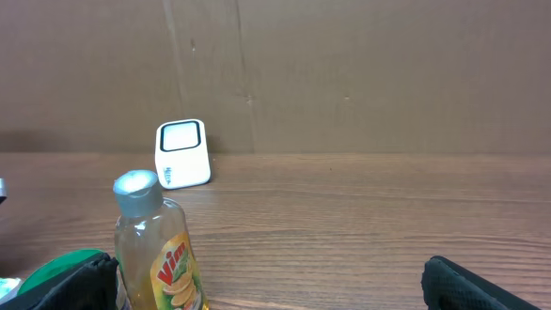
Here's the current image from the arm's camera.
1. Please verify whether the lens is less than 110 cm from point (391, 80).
Yes
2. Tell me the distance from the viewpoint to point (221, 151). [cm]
68.3 cm, roughly.
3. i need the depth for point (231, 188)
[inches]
20.8 in.
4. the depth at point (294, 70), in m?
Maybe 0.578 m.
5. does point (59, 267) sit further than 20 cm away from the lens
Yes
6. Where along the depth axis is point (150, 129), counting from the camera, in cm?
About 69.7 cm from the camera.
